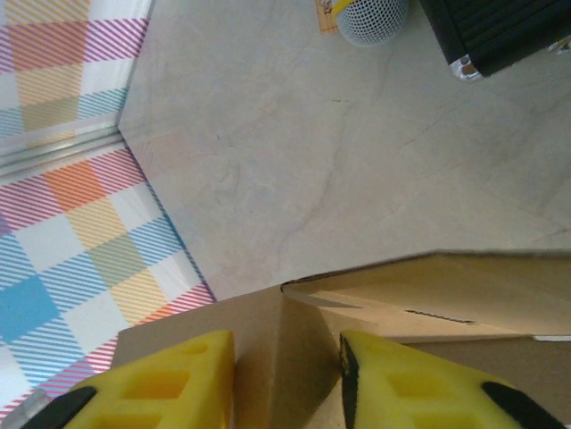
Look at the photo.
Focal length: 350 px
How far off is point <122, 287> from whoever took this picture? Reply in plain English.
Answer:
Roughly 27.9 inches.
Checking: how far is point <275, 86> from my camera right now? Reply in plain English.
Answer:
Approximately 14.4 inches.
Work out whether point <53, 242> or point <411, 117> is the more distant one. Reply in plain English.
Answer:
Point <53, 242>.
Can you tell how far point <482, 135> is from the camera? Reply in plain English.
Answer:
Looks like 9.7 inches.
